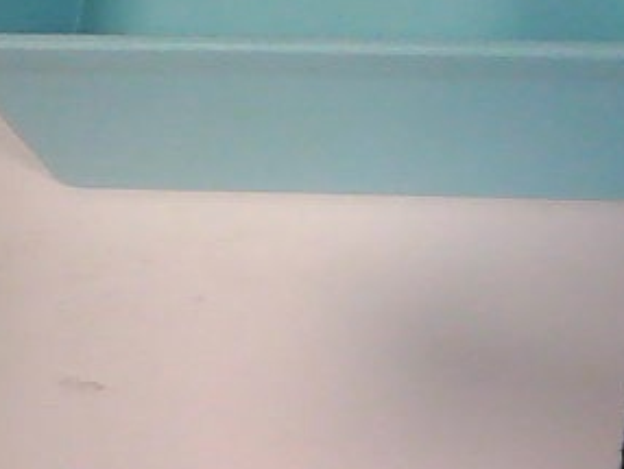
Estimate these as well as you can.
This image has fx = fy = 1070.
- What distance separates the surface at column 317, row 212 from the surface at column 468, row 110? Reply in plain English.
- That's roughly 81 mm.
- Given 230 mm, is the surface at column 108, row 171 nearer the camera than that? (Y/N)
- N
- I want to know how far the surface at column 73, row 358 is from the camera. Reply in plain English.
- It's roughly 331 mm from the lens.
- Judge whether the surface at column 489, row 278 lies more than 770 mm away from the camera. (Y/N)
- N
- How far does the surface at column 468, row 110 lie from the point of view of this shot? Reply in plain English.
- Depth: 281 mm.
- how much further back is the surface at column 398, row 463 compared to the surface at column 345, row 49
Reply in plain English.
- Just about 63 mm.
